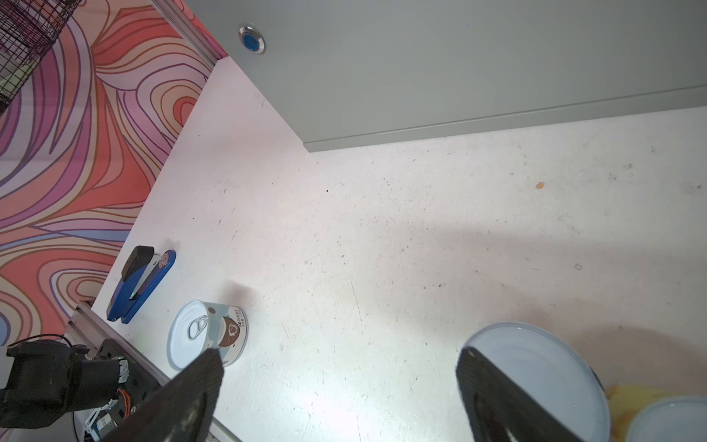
What's the distance from the claw tips to the white-teal can at [207, 324], in inches? Round it.
=> ~10 inches
Do we move right or left to line up with the can lid at [185, 348]?
=> left
How much does the wrist need to advance for the fingertips to be even with the can lid at [185, 348], in inches? Round it.
=> ~5 inches
